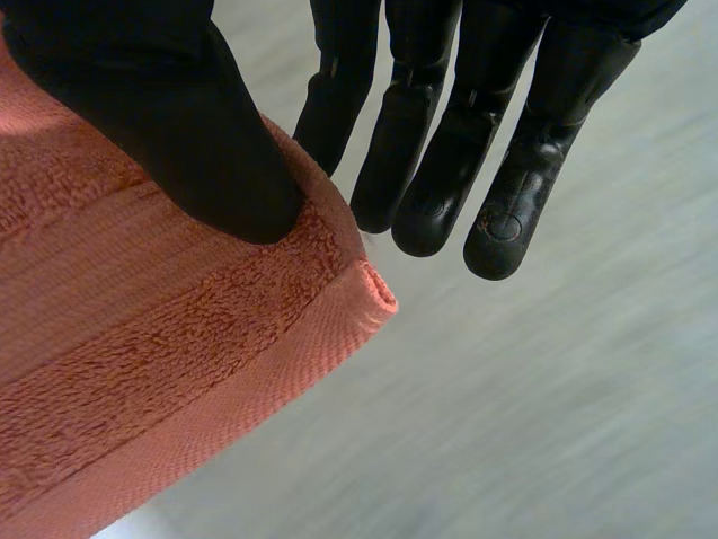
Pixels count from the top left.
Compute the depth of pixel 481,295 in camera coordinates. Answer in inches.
22.0 in, roughly.
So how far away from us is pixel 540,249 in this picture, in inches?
Looks like 22.2 in.
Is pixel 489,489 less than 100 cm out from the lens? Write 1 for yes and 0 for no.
1
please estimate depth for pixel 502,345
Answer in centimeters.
56.4 cm or so.
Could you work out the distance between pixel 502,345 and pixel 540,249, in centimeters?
About 13.1 cm apart.
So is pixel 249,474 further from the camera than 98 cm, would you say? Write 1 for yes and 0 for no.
0
